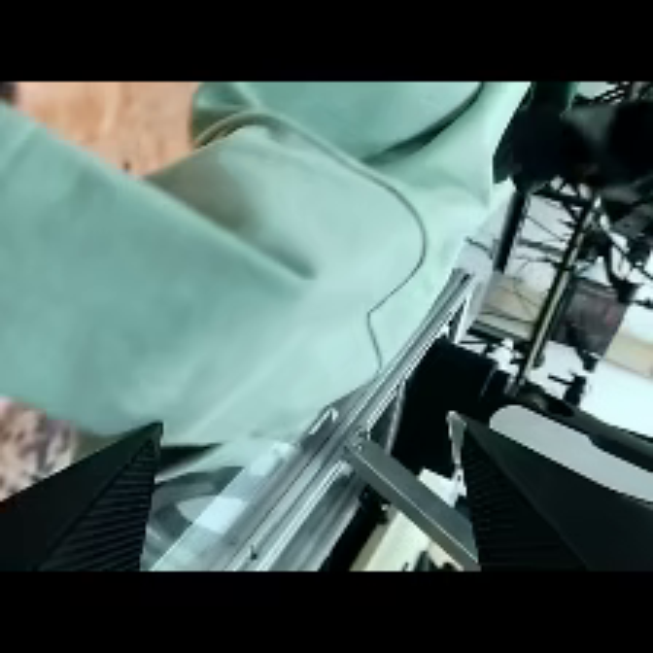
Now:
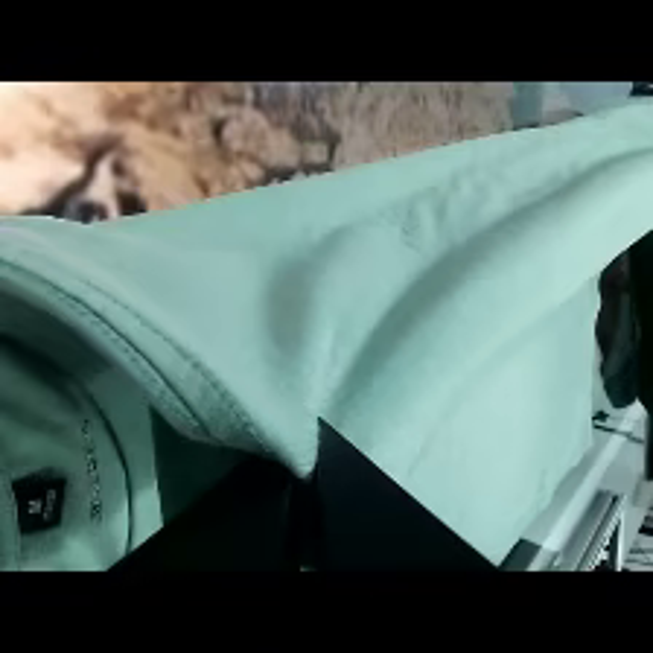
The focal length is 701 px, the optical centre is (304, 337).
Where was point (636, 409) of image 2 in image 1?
[506, 188]
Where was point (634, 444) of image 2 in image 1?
[492, 227]
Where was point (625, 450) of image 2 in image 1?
[484, 230]
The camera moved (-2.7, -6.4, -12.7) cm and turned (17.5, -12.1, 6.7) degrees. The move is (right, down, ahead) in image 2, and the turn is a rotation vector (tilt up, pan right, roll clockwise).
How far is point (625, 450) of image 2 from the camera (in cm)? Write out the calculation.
In image 1: (484, 230)
Lens distortion: small
With the camera's turn undone = (484, 230) rotated by (-17.5, 12.1, -6.7) degrees = (651, 415)
Disparity in y = 415 − 450 = -35 px
Pixels from centre = 415 − 337 = 78 px
Depth = (focal length × move down − pixels from centre × move ahead) ÷ disparity = (701 × (-6.4) − 78 × (-12.7)) ÷ (-35) = (-4486.4 − (-990.6)) ÷ (-35) = -3495.8 ÷ (-35) = 99.9 cm
